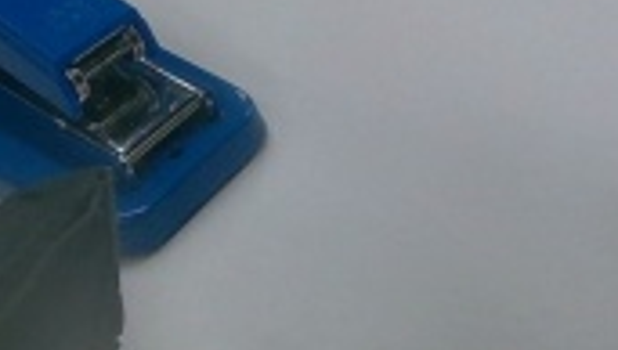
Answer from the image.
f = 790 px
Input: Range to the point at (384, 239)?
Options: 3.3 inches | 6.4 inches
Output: 6.4 inches
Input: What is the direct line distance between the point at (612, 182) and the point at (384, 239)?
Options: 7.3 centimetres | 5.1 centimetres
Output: 5.1 centimetres
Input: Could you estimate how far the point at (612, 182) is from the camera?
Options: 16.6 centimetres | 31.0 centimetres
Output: 16.6 centimetres
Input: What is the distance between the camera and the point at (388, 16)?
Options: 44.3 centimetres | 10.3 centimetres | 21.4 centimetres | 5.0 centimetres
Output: 21.4 centimetres
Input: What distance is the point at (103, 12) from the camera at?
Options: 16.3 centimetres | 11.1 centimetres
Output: 16.3 centimetres
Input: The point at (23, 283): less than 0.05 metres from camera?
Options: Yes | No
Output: No
